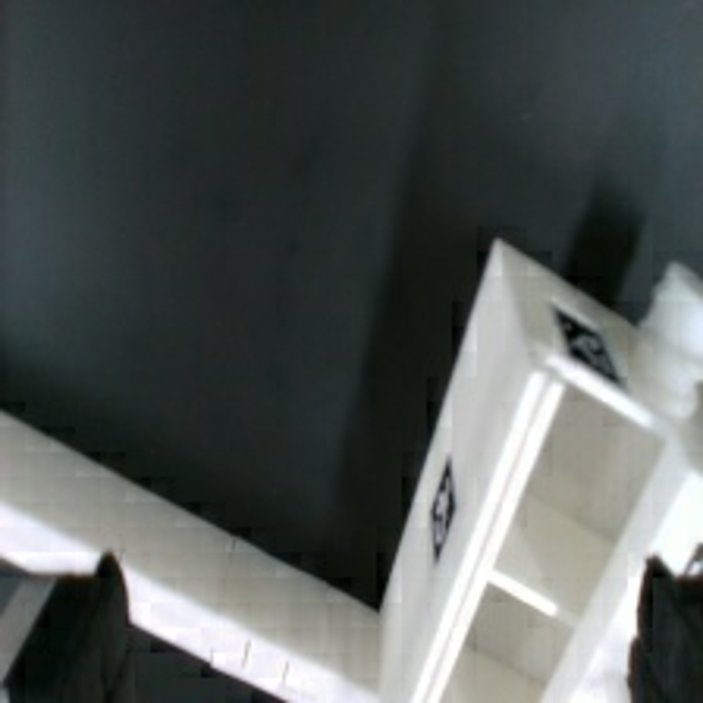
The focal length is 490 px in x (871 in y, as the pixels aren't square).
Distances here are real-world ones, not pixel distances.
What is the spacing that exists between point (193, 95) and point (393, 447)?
0.125m

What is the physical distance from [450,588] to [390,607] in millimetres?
71

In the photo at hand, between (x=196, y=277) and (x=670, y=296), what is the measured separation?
0.188 metres

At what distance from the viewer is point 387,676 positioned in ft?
0.806

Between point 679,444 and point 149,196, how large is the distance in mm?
211

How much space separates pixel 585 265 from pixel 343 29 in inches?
4.47

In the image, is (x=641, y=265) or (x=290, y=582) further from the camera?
(x=290, y=582)

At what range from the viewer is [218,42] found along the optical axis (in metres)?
0.190

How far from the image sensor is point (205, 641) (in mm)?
239

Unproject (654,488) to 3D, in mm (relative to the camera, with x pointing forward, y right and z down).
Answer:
(185, 110, 30)

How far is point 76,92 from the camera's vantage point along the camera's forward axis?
19.7 cm

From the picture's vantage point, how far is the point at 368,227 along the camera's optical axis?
0.209 m

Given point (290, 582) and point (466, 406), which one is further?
point (290, 582)

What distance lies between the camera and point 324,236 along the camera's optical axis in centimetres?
21.1

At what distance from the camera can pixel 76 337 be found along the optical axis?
0.230 metres

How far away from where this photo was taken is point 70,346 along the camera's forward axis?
232 millimetres

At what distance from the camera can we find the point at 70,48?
19.3cm

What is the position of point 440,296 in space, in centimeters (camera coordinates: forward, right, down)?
(21.6, 3.7, -1.2)

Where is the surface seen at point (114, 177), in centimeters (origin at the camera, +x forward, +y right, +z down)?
(20.7, -10.1, -3.9)

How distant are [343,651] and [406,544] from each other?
0.144ft
